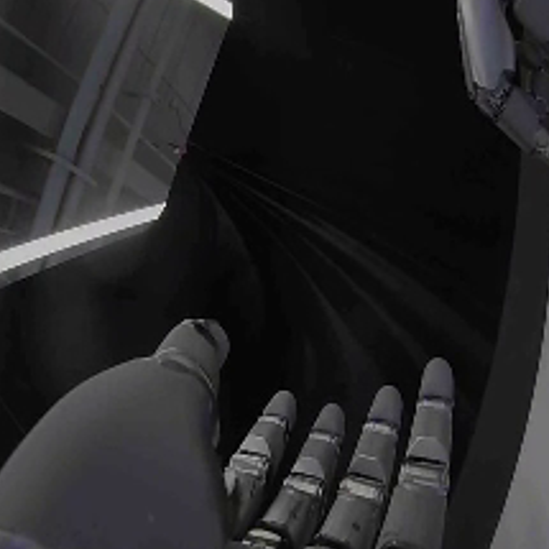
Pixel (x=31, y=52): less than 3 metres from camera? yes
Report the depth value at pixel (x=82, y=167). 2.48 metres
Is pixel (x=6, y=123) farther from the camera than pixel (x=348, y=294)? yes
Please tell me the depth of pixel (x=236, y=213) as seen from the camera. 1.41 metres
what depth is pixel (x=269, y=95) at 1.48 metres
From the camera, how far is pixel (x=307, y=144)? 1.41 metres
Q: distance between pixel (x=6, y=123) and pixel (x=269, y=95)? 1.73 metres
